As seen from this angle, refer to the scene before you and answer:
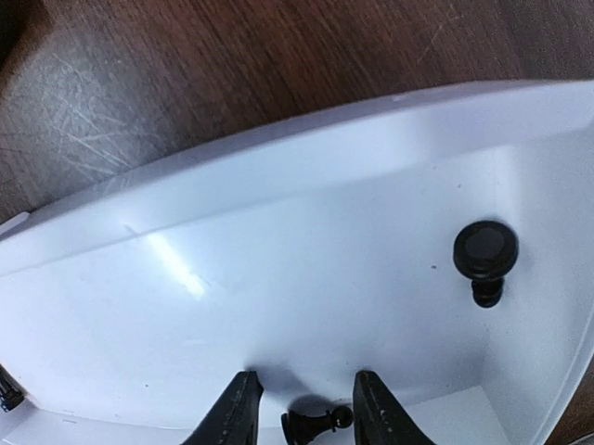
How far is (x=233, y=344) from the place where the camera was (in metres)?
0.087

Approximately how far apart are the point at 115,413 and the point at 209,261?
0.342 ft

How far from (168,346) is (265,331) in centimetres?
3.4

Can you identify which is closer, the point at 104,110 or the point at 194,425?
the point at 104,110

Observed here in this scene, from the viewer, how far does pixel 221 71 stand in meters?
0.062

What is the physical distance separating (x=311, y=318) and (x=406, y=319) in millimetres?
27

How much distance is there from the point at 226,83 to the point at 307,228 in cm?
3.8

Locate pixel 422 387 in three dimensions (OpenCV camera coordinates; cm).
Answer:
(4.3, 5.9, 9.5)

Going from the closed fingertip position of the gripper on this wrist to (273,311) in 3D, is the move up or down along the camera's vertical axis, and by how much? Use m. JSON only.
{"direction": "up", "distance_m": 0.030}

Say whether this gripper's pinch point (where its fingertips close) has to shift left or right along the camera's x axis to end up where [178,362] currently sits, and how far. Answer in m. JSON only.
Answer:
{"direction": "left", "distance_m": 0.042}

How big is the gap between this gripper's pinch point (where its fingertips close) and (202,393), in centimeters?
3.8

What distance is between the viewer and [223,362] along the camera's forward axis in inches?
3.56

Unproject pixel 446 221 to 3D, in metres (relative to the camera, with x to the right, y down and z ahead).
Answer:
(0.036, 0.000, 0.072)

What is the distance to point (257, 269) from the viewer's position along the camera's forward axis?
7.7cm

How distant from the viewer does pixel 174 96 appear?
6.4 cm

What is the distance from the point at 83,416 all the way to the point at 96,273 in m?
0.106

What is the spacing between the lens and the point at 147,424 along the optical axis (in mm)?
108

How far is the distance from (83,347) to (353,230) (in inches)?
4.16

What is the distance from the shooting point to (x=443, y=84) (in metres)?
0.061

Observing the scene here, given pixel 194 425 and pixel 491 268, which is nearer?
pixel 491 268

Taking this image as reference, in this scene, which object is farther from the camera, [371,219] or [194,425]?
[194,425]

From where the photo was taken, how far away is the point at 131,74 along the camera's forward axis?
0.062m

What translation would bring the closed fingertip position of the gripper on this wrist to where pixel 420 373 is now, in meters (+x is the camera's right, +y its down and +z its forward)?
(0.038, -0.003, 0.000)

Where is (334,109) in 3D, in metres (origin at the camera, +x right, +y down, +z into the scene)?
(0.007, -0.023, 0.064)

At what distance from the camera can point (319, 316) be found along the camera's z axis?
0.083m
